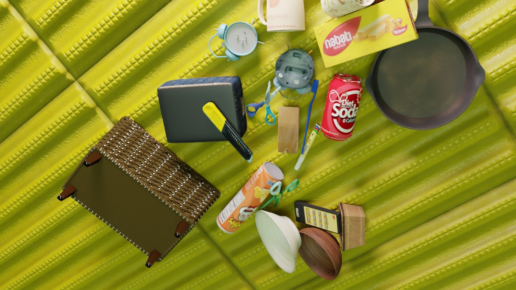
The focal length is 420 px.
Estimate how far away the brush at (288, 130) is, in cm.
100.1
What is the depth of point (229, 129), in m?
0.945
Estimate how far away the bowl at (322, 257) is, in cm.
107.6
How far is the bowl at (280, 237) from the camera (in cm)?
107.1
